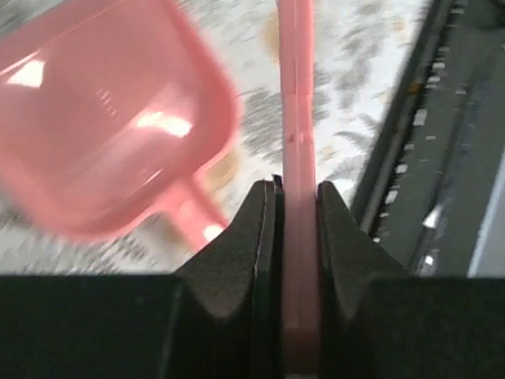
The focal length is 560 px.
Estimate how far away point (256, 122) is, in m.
0.395
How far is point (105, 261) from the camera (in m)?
0.337
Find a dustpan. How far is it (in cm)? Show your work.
Pixel: (86, 118)
Endpoints: (10, 199), (217, 57)
Size in the image = √((217 − 10)² + (199 − 57)²) = 251 px
Real size ≈ 14.1 cm
Depth = focal length × real size / size in the image = 560 × 14.1 / 251 = 31.5 cm
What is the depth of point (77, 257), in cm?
32.6
